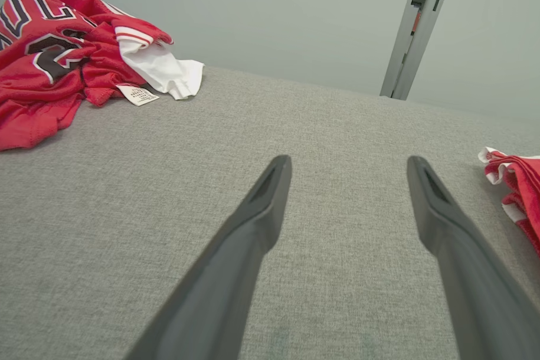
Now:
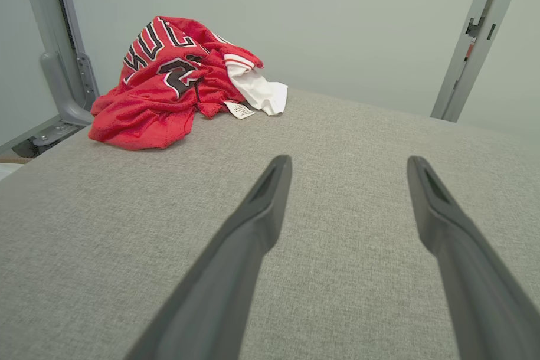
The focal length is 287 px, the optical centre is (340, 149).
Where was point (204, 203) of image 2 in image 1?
[70, 216]
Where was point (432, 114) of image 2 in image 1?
[382, 91]
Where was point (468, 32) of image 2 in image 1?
[413, 3]
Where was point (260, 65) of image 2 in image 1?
[167, 40]
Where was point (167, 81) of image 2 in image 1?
[37, 63]
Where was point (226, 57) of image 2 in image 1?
[117, 31]
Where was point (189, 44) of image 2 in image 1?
[67, 16]
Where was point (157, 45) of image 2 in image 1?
[22, 19]
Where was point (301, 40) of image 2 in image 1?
[233, 13]
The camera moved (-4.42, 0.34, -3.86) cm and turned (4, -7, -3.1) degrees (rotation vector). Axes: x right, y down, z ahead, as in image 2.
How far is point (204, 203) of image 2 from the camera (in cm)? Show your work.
In image 1: (70, 216)
Lens distortion: too large to triangulate
Estimated depth ~ 23.8 cm
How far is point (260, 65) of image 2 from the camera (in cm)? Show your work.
In image 1: (167, 40)
Lens distortion: small
Without the rotation = (167, 40) rotated by (-4, 7, 3.1) degrees = (220, 61)
Parallax in x = 220 - 260 = -40 px
Pixels from centre = 220 - 340 = -120 px
Depth = (focal length * move right - pixels from centre * move ahead) / parallax = (287 * (-4.42) - (-120) * (-3.86)) / (-40) = (-1268.54 - 463.2) / (-40) = -1731.74 / (-40) = 43.3 cm
